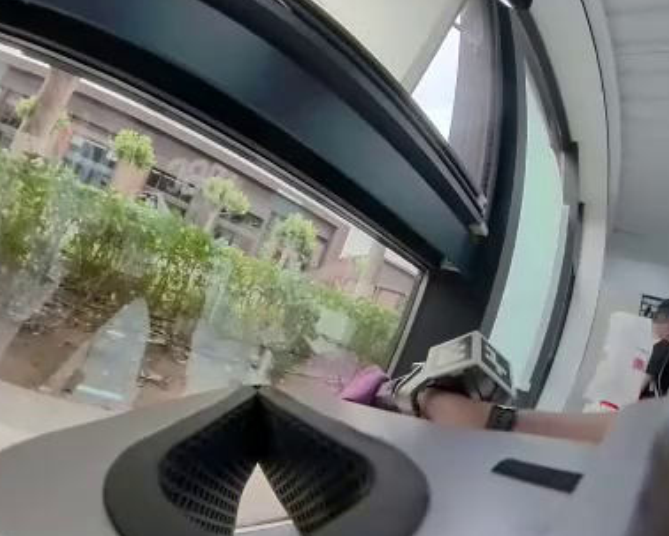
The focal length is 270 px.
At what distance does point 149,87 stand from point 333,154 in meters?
0.172

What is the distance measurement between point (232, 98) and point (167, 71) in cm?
6.1

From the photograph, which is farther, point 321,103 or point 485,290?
point 485,290

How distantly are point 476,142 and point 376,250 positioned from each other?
0.915 ft

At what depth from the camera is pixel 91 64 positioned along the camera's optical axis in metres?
0.123

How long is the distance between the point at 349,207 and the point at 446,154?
0.142m

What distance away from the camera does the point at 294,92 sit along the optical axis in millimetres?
192

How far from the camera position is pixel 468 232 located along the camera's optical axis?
428 millimetres

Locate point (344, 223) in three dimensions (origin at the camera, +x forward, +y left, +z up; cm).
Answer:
(37.4, -1.4, 6.1)

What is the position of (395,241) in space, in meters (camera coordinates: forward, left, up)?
(0.403, -0.090, 0.038)

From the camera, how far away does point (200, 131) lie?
215 millimetres

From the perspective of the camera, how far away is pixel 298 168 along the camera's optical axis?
0.265m

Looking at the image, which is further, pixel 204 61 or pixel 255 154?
pixel 255 154

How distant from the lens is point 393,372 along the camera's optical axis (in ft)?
1.585

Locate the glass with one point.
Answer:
(73,269)

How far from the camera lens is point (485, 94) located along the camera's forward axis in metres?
0.461

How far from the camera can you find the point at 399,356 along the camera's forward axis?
1.594 feet

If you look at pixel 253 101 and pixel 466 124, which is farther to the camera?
pixel 466 124
